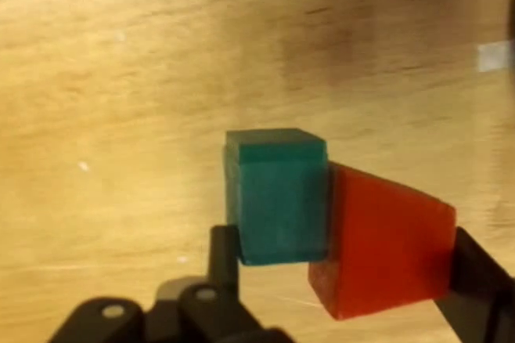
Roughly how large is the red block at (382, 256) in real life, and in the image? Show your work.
Actual span ≈ 3.6 cm
Endpoints: (371, 312), (398, 184)
Span in the image = √((398 - 371)² + (312 - 184)²) = 131 px
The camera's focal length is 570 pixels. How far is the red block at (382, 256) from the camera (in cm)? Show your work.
Depth = focal length · actual span / span in the image = 570 · 3.6 / 131 = 15.7 cm
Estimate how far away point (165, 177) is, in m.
0.309
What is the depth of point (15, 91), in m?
0.287
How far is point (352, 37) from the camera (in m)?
0.270
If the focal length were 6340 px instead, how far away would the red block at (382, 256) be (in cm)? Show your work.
Depth = focal length · actual span / span in the image = 6340 · 3.6 / 131 = 174.2 cm
